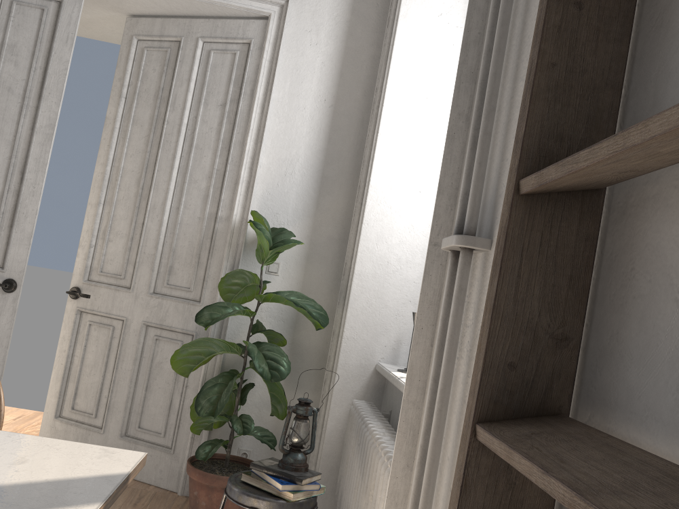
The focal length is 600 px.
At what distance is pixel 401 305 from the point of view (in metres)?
3.17

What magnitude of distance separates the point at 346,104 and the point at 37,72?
1798 millimetres

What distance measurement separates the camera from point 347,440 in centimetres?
290

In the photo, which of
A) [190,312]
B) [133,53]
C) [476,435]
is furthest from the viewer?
[133,53]

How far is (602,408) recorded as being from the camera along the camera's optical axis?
1.92 ft

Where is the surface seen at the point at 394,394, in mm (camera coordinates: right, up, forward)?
(265, -677, 2894)

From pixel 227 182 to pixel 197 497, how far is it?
1721 mm

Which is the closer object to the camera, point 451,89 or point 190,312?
point 451,89

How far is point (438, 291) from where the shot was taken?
1274mm

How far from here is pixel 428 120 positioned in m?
3.25

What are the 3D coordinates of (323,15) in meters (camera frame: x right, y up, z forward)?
(-0.10, 1.43, 3.61)

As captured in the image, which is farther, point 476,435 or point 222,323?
point 222,323

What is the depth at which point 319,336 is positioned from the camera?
3.49 m

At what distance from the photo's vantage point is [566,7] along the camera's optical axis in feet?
2.09

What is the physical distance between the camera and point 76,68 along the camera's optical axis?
3973 centimetres

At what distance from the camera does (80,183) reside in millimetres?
42045

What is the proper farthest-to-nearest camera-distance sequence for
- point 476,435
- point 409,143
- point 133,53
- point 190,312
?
1. point 133,53
2. point 190,312
3. point 409,143
4. point 476,435

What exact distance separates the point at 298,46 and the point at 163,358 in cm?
202

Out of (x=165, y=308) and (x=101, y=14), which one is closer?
(x=165, y=308)

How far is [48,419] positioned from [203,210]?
1618 millimetres

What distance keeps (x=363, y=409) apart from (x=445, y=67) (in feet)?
6.12

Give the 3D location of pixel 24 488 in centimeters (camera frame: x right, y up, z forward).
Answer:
(-58, -43, 111)

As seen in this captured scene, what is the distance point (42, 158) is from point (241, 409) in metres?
1.83
